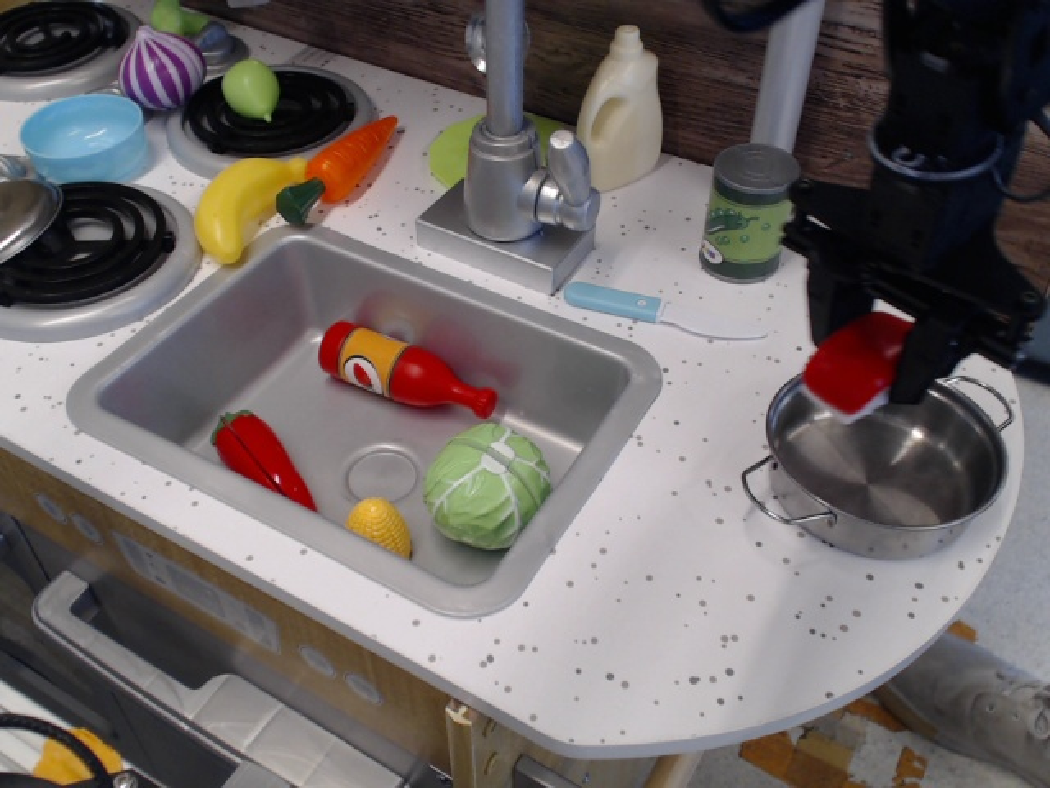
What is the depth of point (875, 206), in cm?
34.3
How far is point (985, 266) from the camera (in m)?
0.348
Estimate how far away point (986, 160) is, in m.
0.315
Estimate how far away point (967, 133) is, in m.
0.302
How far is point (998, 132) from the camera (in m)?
0.302
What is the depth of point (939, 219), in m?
0.326
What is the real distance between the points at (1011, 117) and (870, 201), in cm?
5.6
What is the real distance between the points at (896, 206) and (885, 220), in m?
0.008
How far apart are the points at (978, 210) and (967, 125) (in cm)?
5.3
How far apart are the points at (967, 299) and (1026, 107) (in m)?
0.067
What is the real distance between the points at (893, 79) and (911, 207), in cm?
4.3
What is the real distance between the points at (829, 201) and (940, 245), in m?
0.053
